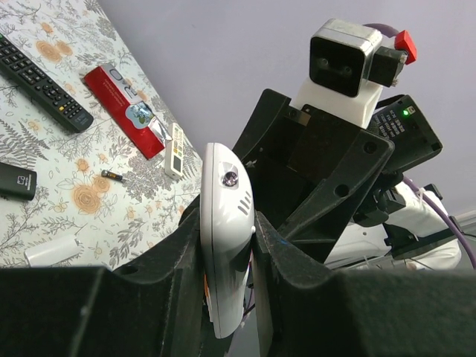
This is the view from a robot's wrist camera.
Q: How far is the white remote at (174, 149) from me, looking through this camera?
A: About 634 mm
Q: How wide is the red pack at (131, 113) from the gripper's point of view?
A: About 63 mm
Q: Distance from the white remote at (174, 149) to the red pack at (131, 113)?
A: About 126 mm
